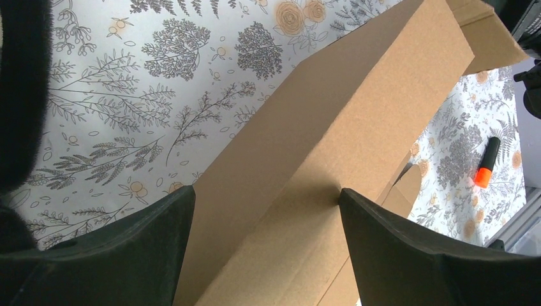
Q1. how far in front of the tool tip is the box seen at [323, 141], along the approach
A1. 1.7 centimetres

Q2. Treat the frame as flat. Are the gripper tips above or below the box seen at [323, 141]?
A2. below

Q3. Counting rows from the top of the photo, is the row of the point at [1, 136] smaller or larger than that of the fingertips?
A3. smaller

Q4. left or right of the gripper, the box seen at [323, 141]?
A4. right

